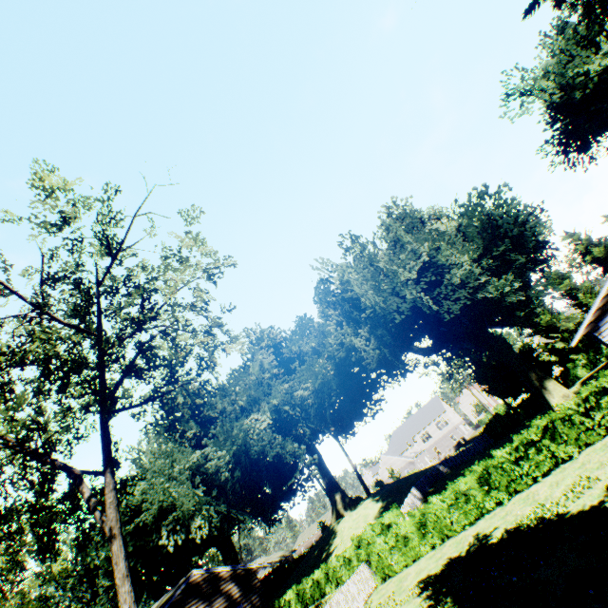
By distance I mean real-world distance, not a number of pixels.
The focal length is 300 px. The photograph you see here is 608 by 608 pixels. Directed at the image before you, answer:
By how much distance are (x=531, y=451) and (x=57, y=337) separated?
22728mm

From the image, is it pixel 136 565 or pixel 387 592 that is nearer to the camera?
pixel 387 592

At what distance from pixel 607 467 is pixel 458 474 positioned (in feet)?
76.2

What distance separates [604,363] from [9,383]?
168 ft

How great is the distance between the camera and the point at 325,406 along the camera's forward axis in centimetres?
4116

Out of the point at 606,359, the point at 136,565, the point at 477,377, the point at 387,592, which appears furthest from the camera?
the point at 477,377

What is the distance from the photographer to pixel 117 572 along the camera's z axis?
11.9 m

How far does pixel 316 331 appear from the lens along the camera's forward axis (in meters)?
51.2

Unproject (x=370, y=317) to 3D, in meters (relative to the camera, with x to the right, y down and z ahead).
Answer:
(6.55, 1.37, 30.16)

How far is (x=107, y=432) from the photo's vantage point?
1402cm

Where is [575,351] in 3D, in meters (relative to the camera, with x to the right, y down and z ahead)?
(33.76, 5.97, 37.84)

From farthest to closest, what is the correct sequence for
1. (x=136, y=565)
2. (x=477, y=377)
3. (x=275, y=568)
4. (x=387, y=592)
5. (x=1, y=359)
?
(x=275, y=568) → (x=477, y=377) → (x=136, y=565) → (x=387, y=592) → (x=1, y=359)

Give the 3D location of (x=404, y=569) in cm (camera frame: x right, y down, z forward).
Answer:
(565, 1496, 1712)

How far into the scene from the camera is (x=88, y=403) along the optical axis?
15.9 meters

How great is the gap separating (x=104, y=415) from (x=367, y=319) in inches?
854

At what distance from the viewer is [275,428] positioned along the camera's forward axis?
109 feet

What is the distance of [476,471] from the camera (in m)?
16.2

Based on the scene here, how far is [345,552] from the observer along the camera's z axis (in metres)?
26.6

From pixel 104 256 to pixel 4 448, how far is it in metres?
11.5

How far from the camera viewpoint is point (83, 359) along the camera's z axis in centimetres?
1327

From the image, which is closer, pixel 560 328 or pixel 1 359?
pixel 1 359

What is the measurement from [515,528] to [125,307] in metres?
19.1

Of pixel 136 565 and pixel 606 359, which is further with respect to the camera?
pixel 606 359
